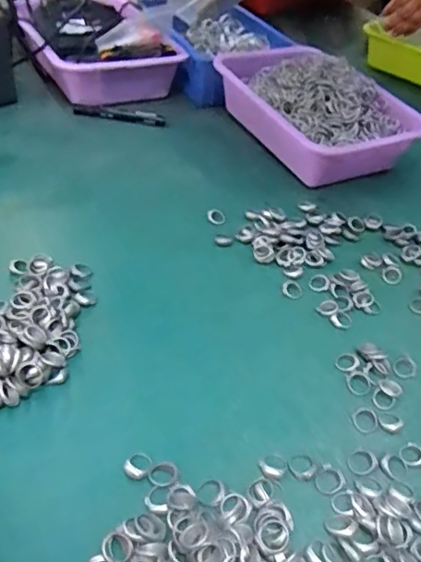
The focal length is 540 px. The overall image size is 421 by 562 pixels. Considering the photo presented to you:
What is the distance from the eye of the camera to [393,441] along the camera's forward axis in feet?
1.546

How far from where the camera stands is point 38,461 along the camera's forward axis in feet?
1.389

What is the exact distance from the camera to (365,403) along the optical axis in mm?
501

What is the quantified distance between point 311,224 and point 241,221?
0.302 ft

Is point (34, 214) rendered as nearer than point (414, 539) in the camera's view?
No

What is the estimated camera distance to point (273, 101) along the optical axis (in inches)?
31.54

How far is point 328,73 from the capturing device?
0.845 meters

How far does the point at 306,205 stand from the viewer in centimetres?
73.7

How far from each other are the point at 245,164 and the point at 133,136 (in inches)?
7.16

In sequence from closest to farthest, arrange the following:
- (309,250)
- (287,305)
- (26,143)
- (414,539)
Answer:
1. (414,539)
2. (287,305)
3. (309,250)
4. (26,143)

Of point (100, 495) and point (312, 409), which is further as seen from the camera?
point (312, 409)

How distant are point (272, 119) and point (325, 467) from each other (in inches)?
20.46

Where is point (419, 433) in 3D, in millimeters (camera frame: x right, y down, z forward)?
(190, 139, 482)

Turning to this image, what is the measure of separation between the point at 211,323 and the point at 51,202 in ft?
1.012

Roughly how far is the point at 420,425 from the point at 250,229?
31.2cm

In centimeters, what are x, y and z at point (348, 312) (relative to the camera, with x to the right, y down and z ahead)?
(15.1, 3.5, 58.9)

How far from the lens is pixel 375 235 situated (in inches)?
27.89

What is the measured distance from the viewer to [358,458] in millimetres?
453

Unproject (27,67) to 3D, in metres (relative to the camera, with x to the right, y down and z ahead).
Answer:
(-0.311, -0.362, 0.940)

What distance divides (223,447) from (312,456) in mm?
75

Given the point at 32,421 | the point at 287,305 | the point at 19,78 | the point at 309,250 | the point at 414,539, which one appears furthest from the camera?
the point at 19,78

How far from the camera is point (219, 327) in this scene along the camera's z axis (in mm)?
552

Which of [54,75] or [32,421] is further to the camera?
[54,75]
